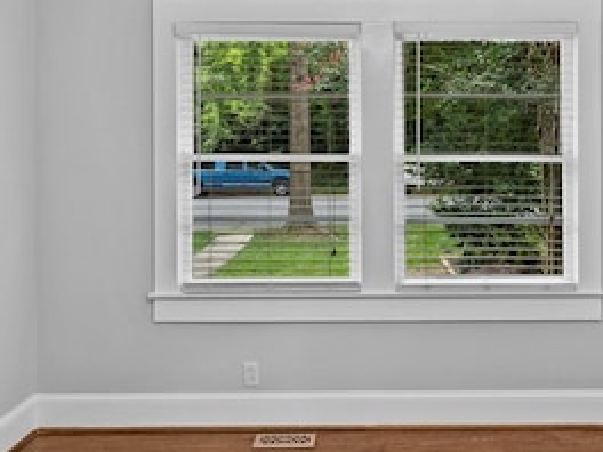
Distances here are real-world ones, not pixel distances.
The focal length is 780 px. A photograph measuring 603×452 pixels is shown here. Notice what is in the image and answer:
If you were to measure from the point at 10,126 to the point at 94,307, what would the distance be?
3.19 feet

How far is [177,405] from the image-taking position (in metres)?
4.06

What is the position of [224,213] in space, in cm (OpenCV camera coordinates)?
(-37, -7, 401)

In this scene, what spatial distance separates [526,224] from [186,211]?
5.65 feet

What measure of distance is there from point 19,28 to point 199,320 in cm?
166

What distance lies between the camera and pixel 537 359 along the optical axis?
3.87 meters

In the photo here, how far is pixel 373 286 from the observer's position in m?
3.94

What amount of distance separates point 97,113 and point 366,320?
5.57ft

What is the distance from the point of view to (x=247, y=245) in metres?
4.02

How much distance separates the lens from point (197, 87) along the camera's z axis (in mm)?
3959

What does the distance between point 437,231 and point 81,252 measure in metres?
1.79

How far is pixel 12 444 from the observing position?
154 inches

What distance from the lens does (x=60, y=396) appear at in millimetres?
4121

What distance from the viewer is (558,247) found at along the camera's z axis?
3.88m

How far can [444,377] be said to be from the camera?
393cm

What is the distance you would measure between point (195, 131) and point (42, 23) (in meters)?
0.92

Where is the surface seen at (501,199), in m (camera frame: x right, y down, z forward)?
(1.02, -0.14, 3.88)

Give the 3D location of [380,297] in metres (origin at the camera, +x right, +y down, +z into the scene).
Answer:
(0.40, 0.35, 3.93)
